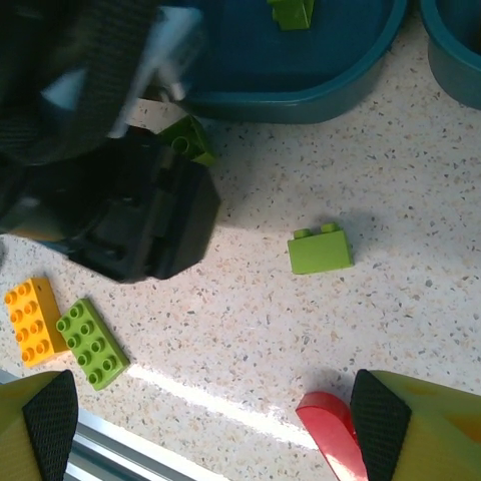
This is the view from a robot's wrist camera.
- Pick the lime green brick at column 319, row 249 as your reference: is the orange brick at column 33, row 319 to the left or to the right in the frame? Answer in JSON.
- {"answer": "left"}
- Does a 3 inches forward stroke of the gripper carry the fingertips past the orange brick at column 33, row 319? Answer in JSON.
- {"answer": false}
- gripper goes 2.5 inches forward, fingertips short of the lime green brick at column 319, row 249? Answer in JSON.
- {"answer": true}
